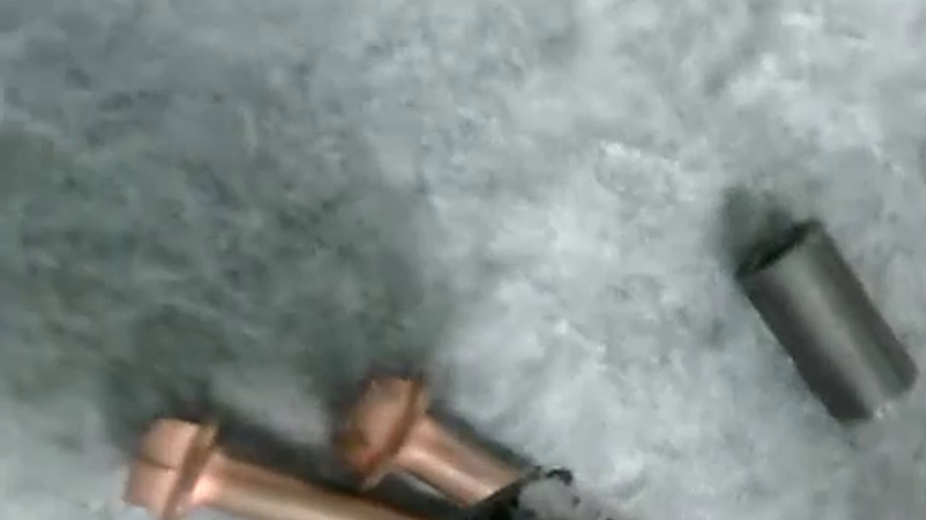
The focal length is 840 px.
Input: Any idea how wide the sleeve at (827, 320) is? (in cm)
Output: 1.7
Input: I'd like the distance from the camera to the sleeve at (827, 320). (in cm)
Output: 14.4
